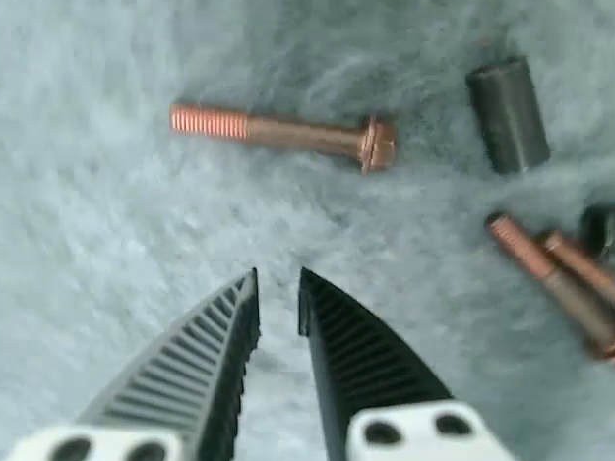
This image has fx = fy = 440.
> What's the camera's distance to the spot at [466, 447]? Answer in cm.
The spot at [466, 447] sits about 7.0 cm away.
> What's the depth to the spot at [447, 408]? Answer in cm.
Depth: 7.8 cm.
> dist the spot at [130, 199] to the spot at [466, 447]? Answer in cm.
That's roughly 14.0 cm.
